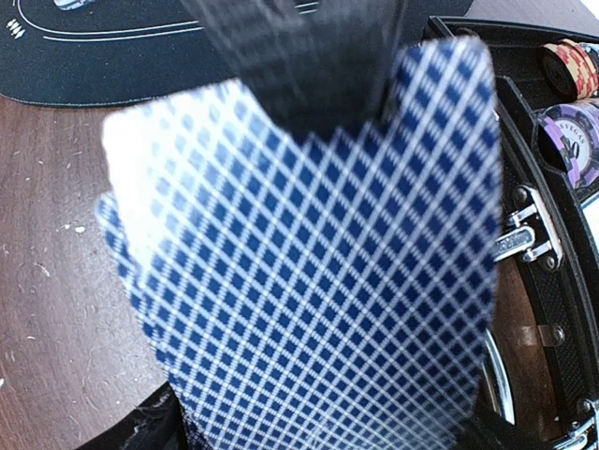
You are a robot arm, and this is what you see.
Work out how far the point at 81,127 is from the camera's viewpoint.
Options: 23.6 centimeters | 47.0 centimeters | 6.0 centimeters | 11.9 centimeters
11.9 centimeters
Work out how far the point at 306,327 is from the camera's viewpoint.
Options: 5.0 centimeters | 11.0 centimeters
5.0 centimeters
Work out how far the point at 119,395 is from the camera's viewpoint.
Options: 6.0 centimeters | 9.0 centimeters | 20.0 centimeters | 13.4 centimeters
9.0 centimeters
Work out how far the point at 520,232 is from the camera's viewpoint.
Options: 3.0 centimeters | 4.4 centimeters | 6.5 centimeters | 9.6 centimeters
9.6 centimeters
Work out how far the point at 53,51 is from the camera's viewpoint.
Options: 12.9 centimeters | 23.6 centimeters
12.9 centimeters
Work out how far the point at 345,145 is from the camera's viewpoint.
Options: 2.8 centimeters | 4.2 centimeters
4.2 centimeters
